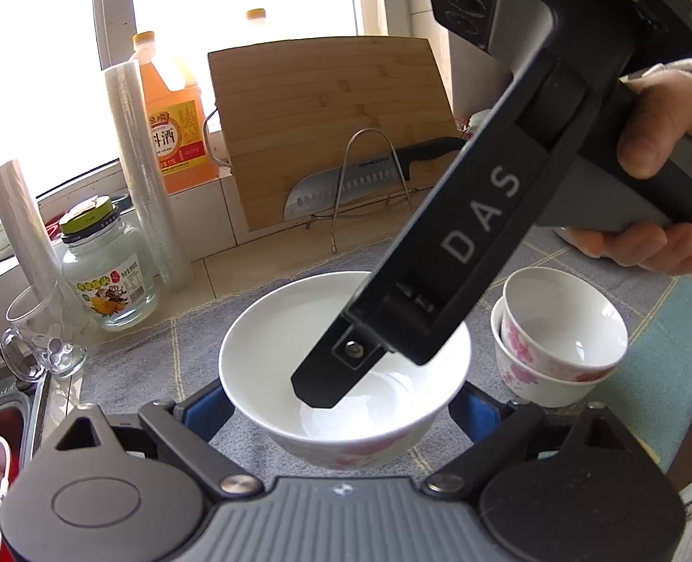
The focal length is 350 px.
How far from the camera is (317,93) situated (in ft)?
1.400

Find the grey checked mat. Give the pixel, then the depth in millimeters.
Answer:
(129, 372), 305 millimeters

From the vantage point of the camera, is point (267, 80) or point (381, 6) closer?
point (267, 80)

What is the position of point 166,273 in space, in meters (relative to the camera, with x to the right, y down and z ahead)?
(-0.234, -0.012, 0.420)

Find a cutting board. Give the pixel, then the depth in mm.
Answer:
(332, 121), 439 mm

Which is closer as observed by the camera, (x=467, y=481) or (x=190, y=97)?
(x=467, y=481)

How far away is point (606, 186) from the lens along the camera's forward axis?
3.57 inches

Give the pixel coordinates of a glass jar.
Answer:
(104, 273)

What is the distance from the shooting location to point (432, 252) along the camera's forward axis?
0.224 feet

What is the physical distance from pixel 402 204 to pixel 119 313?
0.457m

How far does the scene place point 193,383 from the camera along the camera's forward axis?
0.293 meters

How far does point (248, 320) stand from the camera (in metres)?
0.163

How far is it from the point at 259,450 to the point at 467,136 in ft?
1.958

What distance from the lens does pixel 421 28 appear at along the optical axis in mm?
551

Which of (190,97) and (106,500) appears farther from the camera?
(190,97)

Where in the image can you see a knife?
[346,183]

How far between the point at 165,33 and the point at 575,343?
24.63 inches

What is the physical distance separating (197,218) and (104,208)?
0.508 ft

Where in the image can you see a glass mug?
(40,334)

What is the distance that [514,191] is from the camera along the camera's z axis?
0.064 meters

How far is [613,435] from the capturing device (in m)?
0.065

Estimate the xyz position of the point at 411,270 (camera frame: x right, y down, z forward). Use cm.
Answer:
(1.3, -0.2, 7.0)

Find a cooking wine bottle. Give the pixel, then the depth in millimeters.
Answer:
(176, 112), 394 millimeters
